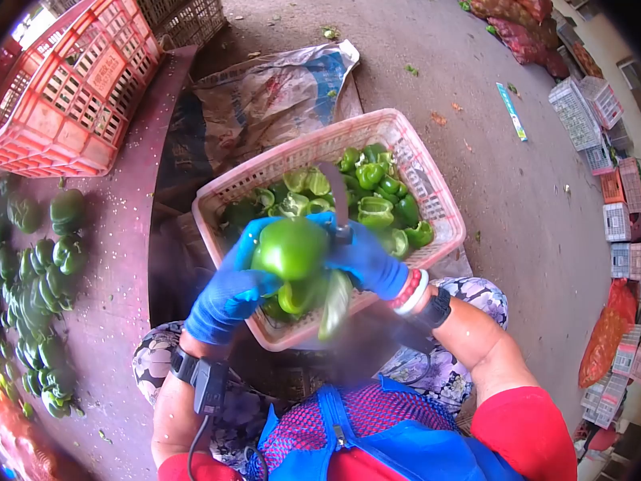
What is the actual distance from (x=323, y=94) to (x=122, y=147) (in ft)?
2.22

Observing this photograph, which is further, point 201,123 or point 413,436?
point 201,123

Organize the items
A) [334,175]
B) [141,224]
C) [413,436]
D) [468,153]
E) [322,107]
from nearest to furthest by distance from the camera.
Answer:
[413,436] < [334,175] < [141,224] < [322,107] < [468,153]

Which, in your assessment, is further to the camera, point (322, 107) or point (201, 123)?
point (322, 107)

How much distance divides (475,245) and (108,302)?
3.713ft

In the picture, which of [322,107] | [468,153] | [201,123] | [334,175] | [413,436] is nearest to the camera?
[413,436]

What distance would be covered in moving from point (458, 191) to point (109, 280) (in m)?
1.09

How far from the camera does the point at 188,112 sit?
0.68 m

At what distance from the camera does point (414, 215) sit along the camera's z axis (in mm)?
613

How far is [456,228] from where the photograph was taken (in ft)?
1.69

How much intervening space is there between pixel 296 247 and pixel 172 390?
0.23 meters

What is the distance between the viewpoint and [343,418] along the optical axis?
222 millimetres

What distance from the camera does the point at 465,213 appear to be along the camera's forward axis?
0.83 metres

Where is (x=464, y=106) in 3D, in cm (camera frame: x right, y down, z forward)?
(67.5, -63.8, 89.0)

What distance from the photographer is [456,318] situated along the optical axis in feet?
0.91

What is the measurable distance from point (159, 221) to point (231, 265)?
493 mm

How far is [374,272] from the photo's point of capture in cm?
29.4

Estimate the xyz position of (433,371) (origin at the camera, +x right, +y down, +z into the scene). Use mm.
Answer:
(190, 212, 335)

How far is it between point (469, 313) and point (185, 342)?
0.36 metres

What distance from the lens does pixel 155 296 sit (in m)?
0.61

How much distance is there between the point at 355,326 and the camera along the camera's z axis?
28.59 inches

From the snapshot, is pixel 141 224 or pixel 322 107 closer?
pixel 141 224

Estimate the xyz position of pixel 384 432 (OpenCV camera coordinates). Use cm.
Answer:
(6.6, 18.8, 18.3)
